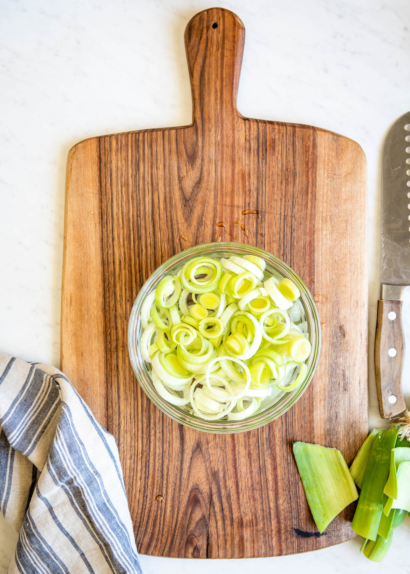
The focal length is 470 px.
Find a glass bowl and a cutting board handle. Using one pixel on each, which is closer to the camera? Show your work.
Glass bowl: pixel (297, 311), depth: about 42.5 cm
Cutting board handle: pixel (215, 64), depth: about 47.2 cm
Comparison: 42.5 < 47.2
Closer: glass bowl
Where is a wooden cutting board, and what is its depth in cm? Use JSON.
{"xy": [177, 217], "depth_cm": 47.1}
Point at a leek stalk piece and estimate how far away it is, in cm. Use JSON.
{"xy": [374, 485], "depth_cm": 45.8}
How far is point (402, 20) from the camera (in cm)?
50.2
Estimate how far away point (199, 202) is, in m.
0.471
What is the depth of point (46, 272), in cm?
49.8
